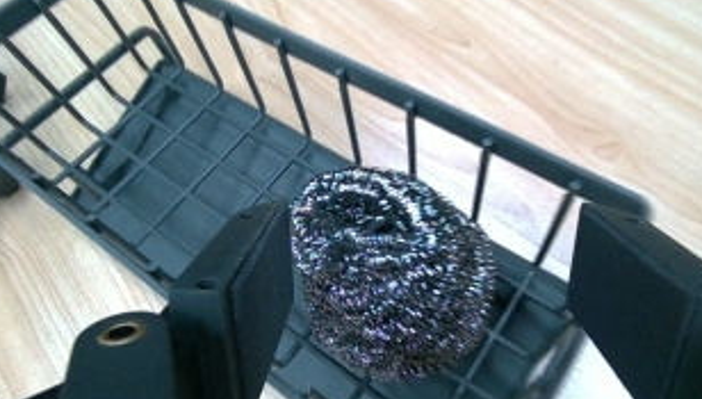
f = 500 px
Query: Can you tell how far point (327, 224) is from the camera?
A. 355 mm
B. 210 mm
C. 74 mm
D. 125 mm
Result: D.
Query: distance camera point (664, 283)
A. 152 mm
B. 70 mm
Result: B.
Query: Which one's nearer, point (267, 99) or point (249, 115)?
A. point (267, 99)
B. point (249, 115)
Result: B.
Query: Need to know the nearer one: point (96, 106) or point (23, 331).
A. point (96, 106)
B. point (23, 331)
Result: B.
Query: Point (229, 108) is how far from the camera?
A. 245 mm
B. 538 mm
Result: A.
Query: how far away is point (327, 224) from point (267, 99)
A. 45 mm
B. 92 mm
C. 22 mm
D. 189 mm
Result: D.
Query: What's the as-the-crow-flies distance from point (96, 106) to point (229, 108)?
A. 63 mm
B. 118 mm
Result: B.
